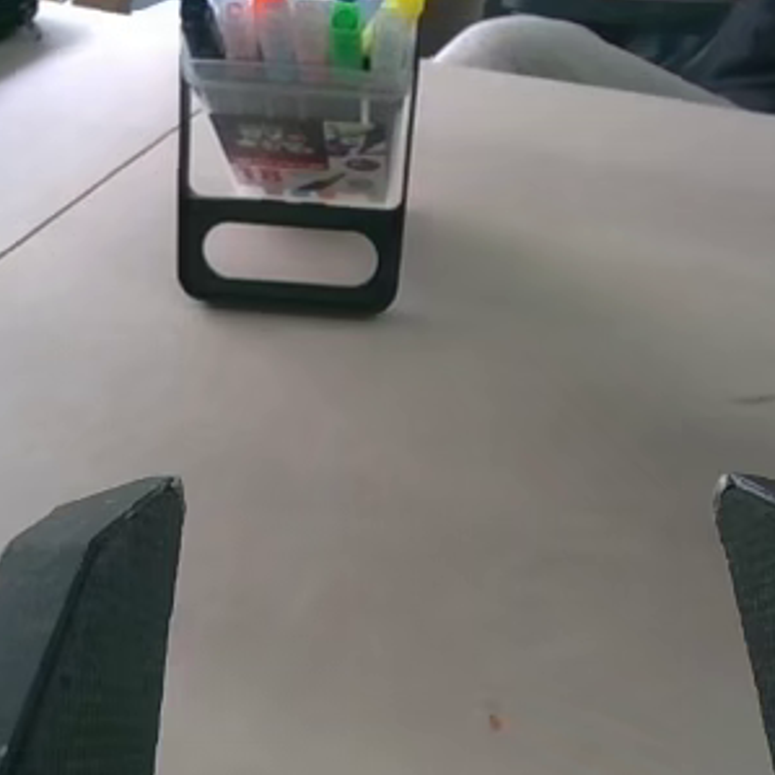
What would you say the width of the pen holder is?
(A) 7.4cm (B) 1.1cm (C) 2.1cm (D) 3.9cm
(A)
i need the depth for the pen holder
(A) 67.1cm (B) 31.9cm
(B)
